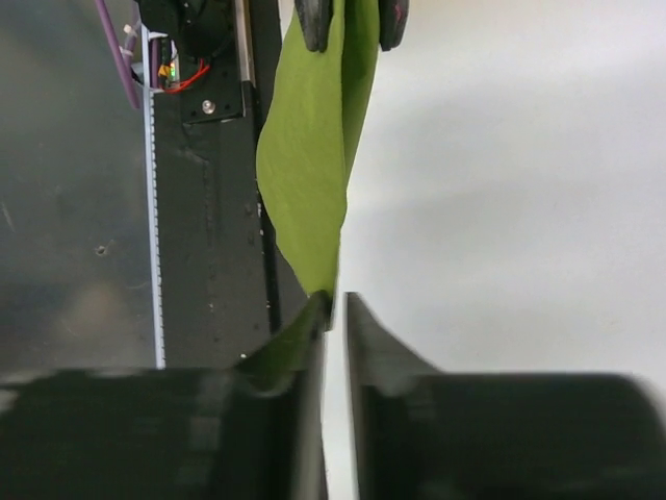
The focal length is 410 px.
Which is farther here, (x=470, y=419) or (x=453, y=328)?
(x=453, y=328)

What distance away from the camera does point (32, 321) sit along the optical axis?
46.1 centimetres

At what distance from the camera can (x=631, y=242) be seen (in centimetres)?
38.1

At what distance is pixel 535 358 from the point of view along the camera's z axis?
381mm

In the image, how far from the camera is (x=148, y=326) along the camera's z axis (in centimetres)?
43.8

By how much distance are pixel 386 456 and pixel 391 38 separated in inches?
4.10

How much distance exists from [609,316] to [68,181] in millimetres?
599

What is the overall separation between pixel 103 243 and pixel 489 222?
421mm

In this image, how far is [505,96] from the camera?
1.361 ft

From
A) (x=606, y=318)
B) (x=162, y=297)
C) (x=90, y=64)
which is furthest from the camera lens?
(x=90, y=64)

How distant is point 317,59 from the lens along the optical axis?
11.5 centimetres

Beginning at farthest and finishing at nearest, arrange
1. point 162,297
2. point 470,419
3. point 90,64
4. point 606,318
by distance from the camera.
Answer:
point 90,64 → point 162,297 → point 606,318 → point 470,419

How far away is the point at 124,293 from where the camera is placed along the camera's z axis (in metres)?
0.45

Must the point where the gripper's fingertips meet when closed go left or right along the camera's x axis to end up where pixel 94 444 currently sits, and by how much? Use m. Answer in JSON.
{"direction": "left", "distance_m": 0.018}

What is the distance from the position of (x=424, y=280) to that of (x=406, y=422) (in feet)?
1.21

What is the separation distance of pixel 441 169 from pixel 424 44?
5.54 inches

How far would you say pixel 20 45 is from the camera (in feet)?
1.68

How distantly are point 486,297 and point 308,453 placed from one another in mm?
340

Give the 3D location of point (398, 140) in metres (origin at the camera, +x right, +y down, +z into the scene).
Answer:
(0.063, -0.118, 0.426)

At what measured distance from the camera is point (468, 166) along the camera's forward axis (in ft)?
1.35

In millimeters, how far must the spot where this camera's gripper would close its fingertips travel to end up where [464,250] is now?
284

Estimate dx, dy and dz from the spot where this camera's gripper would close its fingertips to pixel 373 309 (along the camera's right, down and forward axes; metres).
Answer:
(0.037, 0.041, 0.260)

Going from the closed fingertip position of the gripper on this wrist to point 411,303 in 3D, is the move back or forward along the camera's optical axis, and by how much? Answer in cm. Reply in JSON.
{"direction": "forward", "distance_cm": 25.5}

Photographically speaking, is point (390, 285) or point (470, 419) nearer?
point (470, 419)

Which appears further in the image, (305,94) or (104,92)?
(104,92)

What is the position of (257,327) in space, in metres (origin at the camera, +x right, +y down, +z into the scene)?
(-0.083, 0.077, 0.421)

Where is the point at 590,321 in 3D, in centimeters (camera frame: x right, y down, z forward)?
(23.7, 6.4, 37.8)
